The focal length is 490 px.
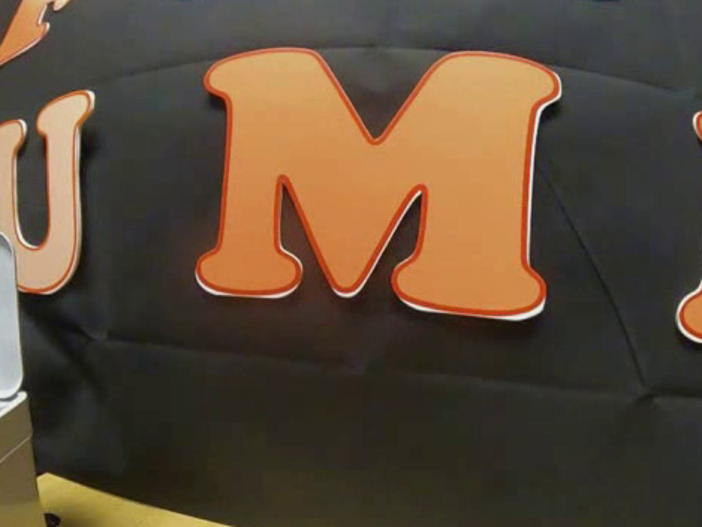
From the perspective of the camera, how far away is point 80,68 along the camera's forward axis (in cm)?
55.5

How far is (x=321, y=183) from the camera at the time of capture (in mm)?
498

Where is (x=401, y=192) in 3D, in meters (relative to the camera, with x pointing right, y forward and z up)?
(0.051, 0.483, 0.084)

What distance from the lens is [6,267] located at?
0.41 metres

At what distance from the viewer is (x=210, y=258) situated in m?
0.53

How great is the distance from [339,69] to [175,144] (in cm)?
20.8

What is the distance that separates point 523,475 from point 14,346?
61.4 cm

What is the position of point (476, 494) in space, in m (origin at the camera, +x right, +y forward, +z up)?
(0.159, 0.501, -0.312)

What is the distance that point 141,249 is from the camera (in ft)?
1.79

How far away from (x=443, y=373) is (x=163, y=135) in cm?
45.2

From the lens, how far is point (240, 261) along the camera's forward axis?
52.0 cm

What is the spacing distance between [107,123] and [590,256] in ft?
1.96

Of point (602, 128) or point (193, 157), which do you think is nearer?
point (602, 128)

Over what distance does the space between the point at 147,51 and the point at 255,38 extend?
0.15m

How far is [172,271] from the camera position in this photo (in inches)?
21.23

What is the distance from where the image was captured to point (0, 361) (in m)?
0.41

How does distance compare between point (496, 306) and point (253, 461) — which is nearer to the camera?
point (496, 306)

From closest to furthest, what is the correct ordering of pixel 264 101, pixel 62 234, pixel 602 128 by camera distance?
pixel 602 128 < pixel 264 101 < pixel 62 234

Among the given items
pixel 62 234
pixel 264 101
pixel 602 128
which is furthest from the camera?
pixel 62 234

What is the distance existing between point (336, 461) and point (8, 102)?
0.81m

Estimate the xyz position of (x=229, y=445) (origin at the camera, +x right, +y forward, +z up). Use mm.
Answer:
(-158, 555, -260)

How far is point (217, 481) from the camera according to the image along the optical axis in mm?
568
